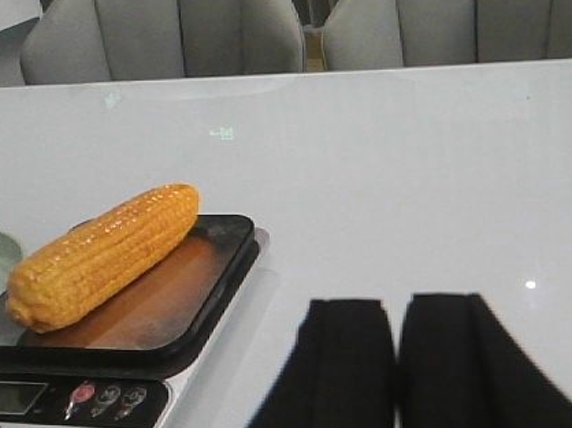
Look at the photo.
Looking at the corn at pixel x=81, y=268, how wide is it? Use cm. 4.3 centimeters
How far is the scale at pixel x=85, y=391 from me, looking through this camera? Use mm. 349 millimeters
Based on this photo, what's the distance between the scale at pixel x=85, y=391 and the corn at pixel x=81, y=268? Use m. 0.067 meters
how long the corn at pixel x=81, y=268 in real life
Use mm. 130 millimeters
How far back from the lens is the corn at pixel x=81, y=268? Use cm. 37.8 centimeters
